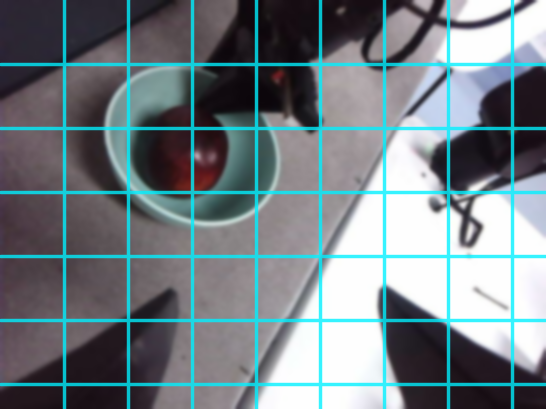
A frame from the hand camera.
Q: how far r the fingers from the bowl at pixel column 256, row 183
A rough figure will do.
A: 18cm
